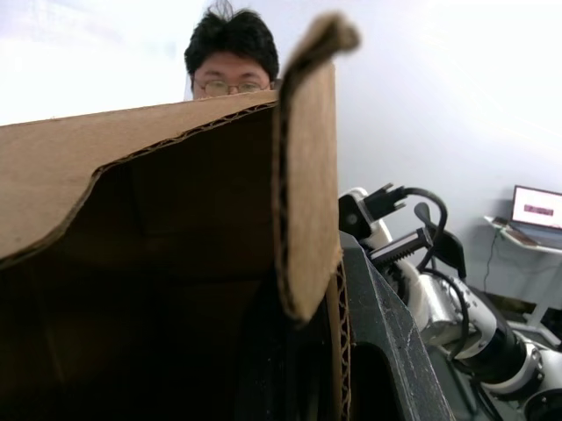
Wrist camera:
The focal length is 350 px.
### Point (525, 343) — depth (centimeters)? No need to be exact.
34 centimeters

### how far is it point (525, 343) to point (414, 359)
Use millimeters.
370 millimeters

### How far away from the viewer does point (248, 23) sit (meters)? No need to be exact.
0.71 meters

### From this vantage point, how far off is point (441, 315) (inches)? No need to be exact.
12 inches

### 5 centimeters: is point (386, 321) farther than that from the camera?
Yep

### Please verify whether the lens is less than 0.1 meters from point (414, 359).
Yep

